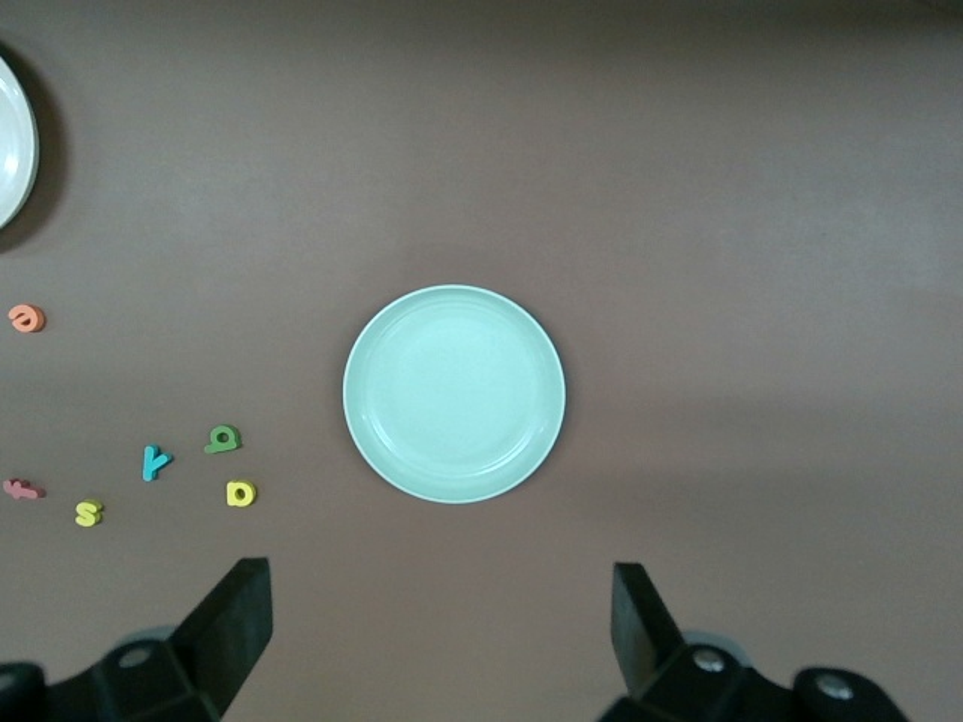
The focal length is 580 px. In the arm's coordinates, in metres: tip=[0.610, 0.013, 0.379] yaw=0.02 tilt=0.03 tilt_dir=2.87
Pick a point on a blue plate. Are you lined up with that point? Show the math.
Blue plate: at (453, 375)
Going straight down, the gripper lands at: (481, 384)
Error right in the picture ≈ -0.026 m
Error up in the picture ≈ 0.010 m
Picture right, in the arm's axes = (cos(yaw), sin(yaw)) = (cos(0.02), sin(0.02)) = (1.000, 0.020)
Picture up, in the arm's axes = (-sin(yaw), cos(yaw)) = (-0.020, 1.000)
Move = error right × picture right + error up × picture up = -0.026 × (1.000, 0.020) + 0.010 × (-0.020, 1.000) = (-0.026, 0.009) m
Target = tip + move = (0.610, 0.013) + (-0.026, 0.009) = (0.584, 0.022) m
Distance to move = √((-0.026)² + 0.009²) = 0.028 m
Lined up (within 0.02 m)? 0.028 ≥ 0.02, so no
